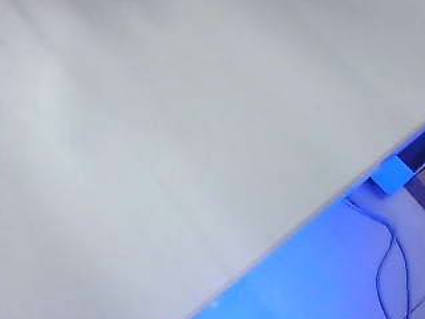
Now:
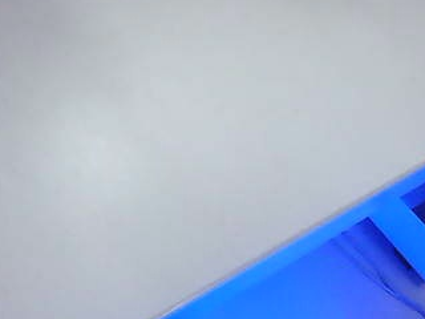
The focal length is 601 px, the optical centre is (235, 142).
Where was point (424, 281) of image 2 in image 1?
[387, 193]
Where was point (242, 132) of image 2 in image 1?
[147, 202]
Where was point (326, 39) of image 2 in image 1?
[231, 76]
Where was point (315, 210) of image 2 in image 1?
[220, 278]
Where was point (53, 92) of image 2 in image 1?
out of view
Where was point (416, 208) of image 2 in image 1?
hidden
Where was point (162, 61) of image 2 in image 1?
[63, 133]
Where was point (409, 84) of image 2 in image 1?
[315, 116]
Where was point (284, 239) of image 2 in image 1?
[191, 316]
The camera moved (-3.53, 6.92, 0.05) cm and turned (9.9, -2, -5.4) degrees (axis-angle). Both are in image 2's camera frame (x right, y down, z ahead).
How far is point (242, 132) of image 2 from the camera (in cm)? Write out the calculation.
Same point in image 1: (147, 202)
Lens distortion: small
Without the rotation = (147, 202) rotated by (-9.9, 2, 5.4) degrees = (156, 301)
Disparity in y = 301 - 132 = 169 px
Pixels from centre = 301 - 142 = 159 px
Depth = (focal length * move down - pixels from centre * move ahead) / disparity = (601 * 6.92 - 159 * 0.05) / 169 = (4158.92 - 7.95) / 169 = 4150.97 / 169 = 24.6 cm
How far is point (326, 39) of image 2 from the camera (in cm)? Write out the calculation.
Same point in image 1: (231, 76)
Lens distortion: small
Without the rotation = (231, 76) rotated by (-9.9, 2, 5.4) degrees = (253, 181)
Disparity in y = 181 - 39 = 142 px
Pixels from centre = 181 - 142 = 39 px
Depth = (focal length * move down - pixels from centre * move ahead) / disparity = (601 * 6.92 - 39 * 0.05) / 142 = (4158.92 - 1.95) / 142 = 4156.97 / 142 = 29.3 cm
